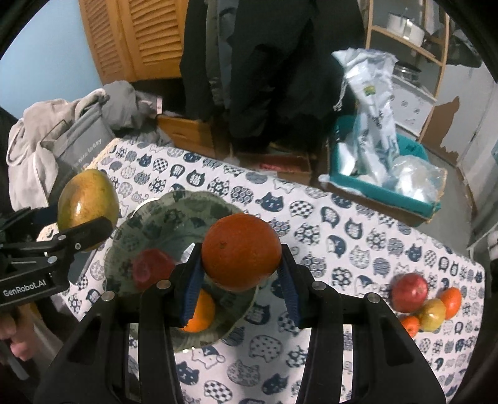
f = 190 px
- Does the cat-print cloth seen at (351, 247) appear to the left or to the right of the orange seen at (241, 253) in the frame?
= right
- With the camera as the reference point, is the orange seen at (241, 253) farther or closer than the cat-print cloth seen at (351, 247)?
= closer
- Is the orange seen at (241, 253) narrow enough for gripper fingers that max out at 0.1 m? (Y/N)
= Y.
- For the cat-print cloth seen at (351, 247) to reach the location of the red fruit seen at (152, 265), what distances along the camera's left/right, up/down and forward/back are needed? In meters, please.
= 0.298 to the left / 0.011 down / 0.040 back
